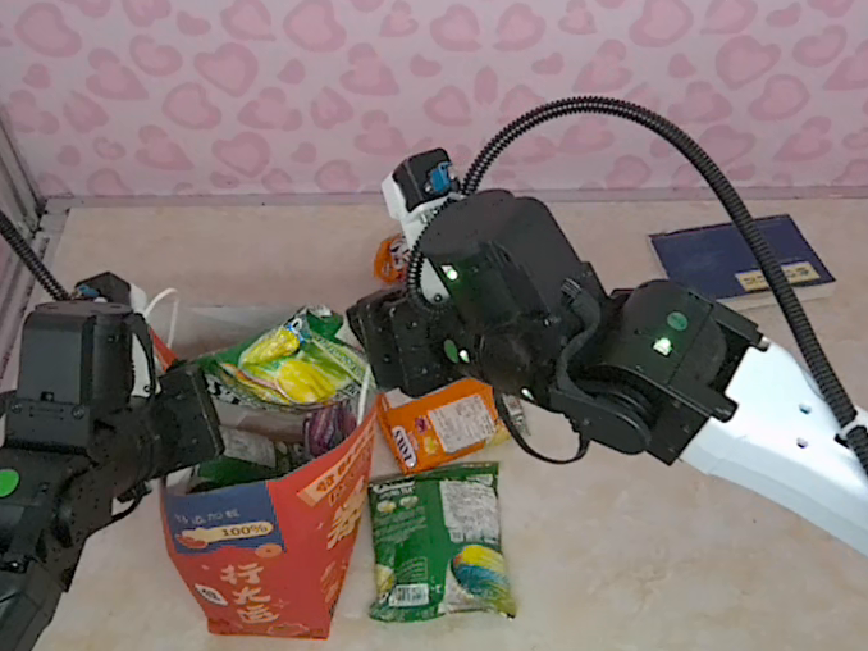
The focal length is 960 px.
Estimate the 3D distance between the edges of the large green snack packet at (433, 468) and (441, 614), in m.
0.140
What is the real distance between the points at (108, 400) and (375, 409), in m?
0.450
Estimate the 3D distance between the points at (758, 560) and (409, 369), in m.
0.518
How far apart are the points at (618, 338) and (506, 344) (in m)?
0.073
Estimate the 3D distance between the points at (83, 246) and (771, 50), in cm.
86.1
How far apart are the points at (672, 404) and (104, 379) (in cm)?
32.6
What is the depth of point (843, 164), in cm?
124.0
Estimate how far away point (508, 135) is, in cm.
57.5
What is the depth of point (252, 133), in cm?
118.0
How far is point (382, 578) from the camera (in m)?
0.902
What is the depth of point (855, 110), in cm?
117.6
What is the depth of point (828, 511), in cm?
46.5
